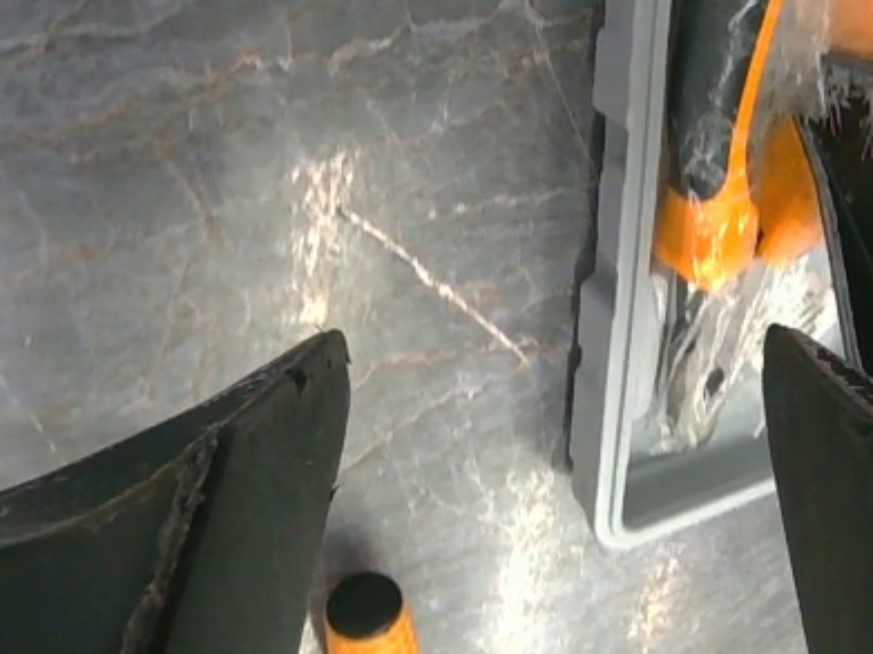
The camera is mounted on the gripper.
**Question:** Estimate depth: the case at (624, 150). Measure in meters.
**Answer:** 0.189 meters

**Question:** is the case at (624, 150) more right than the gripper fingers
**Answer:** yes

